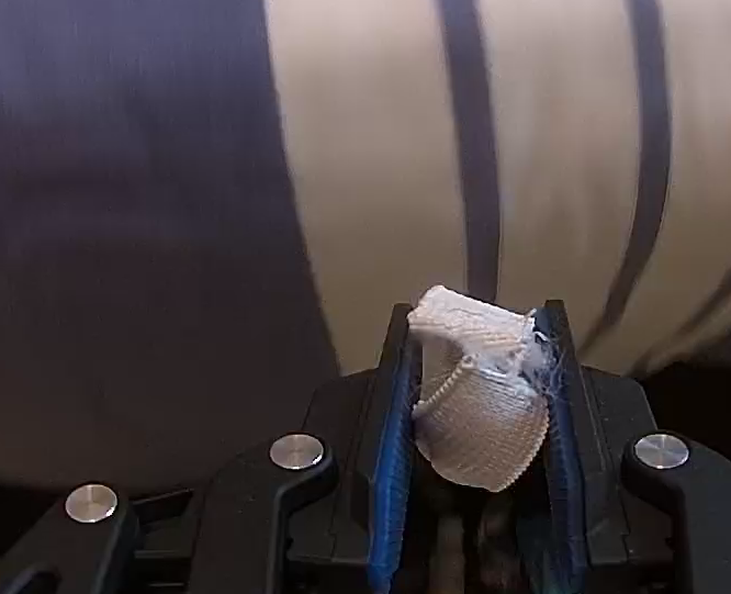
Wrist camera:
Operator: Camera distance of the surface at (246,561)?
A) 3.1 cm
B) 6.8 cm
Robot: B)
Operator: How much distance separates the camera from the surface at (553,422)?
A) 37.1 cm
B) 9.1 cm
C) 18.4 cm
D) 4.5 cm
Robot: B)
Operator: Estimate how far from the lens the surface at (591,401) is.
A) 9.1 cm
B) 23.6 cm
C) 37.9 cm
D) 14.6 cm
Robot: A)
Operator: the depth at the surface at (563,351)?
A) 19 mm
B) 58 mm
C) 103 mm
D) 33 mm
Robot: C)
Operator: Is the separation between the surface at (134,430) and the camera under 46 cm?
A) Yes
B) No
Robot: A)
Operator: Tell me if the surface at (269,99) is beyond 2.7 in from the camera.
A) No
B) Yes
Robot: B)
